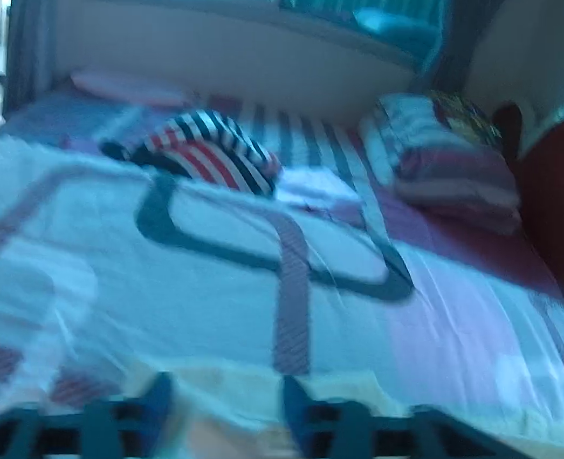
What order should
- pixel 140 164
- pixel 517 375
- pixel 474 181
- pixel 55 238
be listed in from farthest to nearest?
1. pixel 474 181
2. pixel 140 164
3. pixel 517 375
4. pixel 55 238

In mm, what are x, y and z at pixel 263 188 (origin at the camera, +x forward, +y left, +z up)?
(816, 36, 83)

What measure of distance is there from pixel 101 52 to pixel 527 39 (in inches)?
81.23

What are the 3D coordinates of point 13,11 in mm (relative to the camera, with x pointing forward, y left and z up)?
(1355, 1167, 1076)

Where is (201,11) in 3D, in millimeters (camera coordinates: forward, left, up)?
(1586, 318, 988)

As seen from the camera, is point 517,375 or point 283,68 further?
point 283,68

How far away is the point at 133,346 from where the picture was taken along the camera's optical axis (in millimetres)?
218

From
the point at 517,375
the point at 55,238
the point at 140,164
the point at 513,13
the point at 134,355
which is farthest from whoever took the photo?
the point at 513,13

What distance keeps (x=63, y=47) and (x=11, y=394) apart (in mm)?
1918

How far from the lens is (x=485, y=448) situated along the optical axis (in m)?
0.07

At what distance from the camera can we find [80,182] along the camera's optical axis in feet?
1.12

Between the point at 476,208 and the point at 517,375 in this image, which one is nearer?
the point at 517,375

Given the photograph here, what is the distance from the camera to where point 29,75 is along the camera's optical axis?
4.933 feet

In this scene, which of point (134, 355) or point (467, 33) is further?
point (467, 33)

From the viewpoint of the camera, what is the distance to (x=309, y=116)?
1832 millimetres

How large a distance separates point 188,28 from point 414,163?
3.683ft

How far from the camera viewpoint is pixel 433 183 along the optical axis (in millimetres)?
1246

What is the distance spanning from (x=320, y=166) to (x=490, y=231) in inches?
25.16

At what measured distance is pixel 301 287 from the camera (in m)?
0.31

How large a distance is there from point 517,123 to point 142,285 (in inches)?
72.37

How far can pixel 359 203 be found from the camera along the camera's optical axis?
41.81 inches

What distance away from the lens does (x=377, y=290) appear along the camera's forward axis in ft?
1.11

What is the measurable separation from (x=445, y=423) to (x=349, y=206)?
952mm
